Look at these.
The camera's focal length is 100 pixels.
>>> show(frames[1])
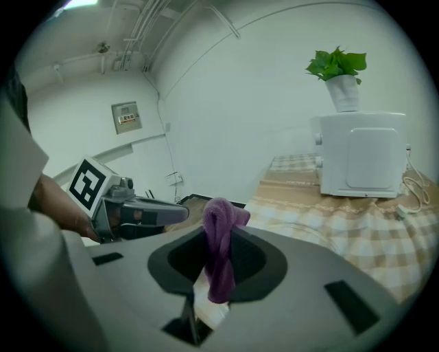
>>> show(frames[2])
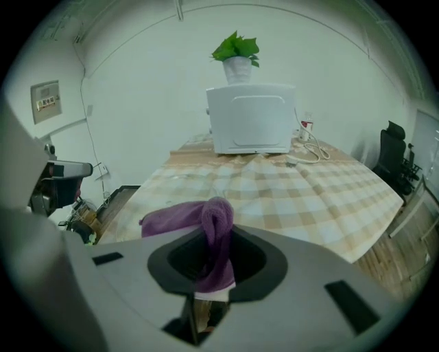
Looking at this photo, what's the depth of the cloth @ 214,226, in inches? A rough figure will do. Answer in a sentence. Its depth is about 3 inches.
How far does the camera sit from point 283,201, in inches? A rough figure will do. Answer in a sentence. Point 283,201 sits about 8 inches away.
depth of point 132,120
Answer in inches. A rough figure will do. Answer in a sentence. The depth is 38 inches.
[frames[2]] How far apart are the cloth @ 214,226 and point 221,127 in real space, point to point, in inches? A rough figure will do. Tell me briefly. Best guess: 13 inches.
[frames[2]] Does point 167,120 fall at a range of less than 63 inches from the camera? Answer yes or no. yes
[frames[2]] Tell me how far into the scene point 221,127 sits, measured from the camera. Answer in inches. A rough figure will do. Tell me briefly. Around 14 inches.
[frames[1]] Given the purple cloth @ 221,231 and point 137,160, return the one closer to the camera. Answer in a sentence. The purple cloth @ 221,231 is nearer.
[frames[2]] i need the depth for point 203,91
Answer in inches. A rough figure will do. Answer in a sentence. It's roughly 32 inches from the lens.
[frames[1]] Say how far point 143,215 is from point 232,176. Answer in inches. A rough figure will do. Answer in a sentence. My estimate is 51 inches.
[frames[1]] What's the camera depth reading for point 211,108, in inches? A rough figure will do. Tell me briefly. Looks like 45 inches.
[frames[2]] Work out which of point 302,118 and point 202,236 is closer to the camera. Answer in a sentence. Point 202,236 is the nearer one.
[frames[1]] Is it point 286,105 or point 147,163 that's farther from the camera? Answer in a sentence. The farther one is point 147,163.
